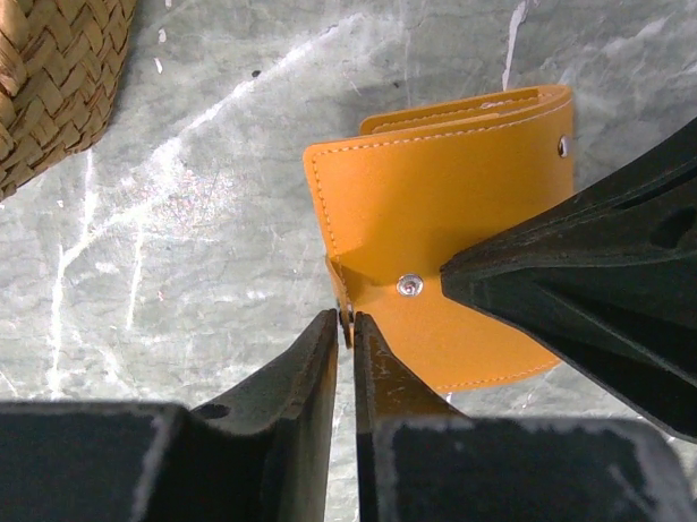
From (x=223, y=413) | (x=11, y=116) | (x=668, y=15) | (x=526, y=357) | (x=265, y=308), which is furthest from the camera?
(x=265, y=308)

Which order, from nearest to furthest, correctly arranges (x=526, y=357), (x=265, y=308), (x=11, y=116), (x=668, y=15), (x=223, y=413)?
(x=223, y=413), (x=11, y=116), (x=668, y=15), (x=526, y=357), (x=265, y=308)

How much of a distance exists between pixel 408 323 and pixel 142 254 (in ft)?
0.353

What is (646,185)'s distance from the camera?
10.2 cm

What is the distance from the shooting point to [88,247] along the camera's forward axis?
0.638 ft

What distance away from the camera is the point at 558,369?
214 millimetres

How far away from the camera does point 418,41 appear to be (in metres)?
0.150

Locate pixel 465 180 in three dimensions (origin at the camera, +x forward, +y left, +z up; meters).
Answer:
(0.146, -0.035, 0.024)

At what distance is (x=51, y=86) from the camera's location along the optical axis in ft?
0.396

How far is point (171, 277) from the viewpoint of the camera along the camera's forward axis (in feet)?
0.655

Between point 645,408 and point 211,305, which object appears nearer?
point 645,408

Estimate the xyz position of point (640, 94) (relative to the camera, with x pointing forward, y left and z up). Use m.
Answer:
(0.154, -0.095, 0.054)

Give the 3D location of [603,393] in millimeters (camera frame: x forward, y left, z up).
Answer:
(219, -117, -61)

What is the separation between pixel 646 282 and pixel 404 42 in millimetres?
98

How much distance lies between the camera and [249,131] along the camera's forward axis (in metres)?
0.168

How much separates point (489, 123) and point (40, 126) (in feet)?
0.384

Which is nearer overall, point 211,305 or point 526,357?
point 526,357

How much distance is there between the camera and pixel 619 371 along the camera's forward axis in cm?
12.7

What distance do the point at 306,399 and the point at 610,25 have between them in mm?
142

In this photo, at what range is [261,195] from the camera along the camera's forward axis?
0.179m

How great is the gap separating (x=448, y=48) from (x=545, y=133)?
0.132 ft

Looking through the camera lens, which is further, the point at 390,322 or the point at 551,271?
the point at 390,322
